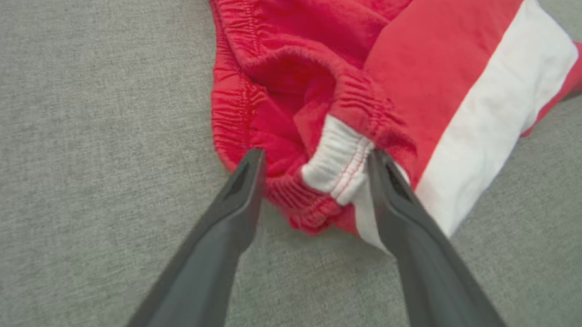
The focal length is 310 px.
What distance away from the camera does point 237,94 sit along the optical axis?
0.480ft

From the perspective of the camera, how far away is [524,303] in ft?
0.449

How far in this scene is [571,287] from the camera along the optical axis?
144 millimetres

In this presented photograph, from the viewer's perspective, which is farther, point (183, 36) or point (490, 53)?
point (183, 36)

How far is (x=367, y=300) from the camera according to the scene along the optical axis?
0.420ft

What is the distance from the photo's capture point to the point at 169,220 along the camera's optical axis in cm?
12.9

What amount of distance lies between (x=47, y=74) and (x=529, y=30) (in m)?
0.239

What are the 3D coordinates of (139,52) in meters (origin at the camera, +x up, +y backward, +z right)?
(0.060, -0.166, -0.081)

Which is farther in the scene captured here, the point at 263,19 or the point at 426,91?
the point at 263,19

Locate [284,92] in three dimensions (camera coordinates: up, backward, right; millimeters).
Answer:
(34, -146, -3)

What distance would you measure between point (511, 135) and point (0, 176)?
21.0 centimetres

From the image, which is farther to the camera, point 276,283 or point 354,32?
point 354,32

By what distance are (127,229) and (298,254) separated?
6.9 centimetres

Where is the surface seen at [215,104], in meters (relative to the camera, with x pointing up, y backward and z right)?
(0.028, -0.145, -0.035)

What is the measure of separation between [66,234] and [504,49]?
200 millimetres

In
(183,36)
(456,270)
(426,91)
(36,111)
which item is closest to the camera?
(456,270)

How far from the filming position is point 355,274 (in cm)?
13.1

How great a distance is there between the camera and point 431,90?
122mm

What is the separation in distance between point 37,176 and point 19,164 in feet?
0.035

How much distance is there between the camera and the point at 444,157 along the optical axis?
11.3 cm

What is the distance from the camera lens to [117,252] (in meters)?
0.121

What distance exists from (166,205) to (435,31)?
14.1 centimetres

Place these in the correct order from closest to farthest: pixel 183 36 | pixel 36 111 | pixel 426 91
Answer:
pixel 426 91
pixel 36 111
pixel 183 36
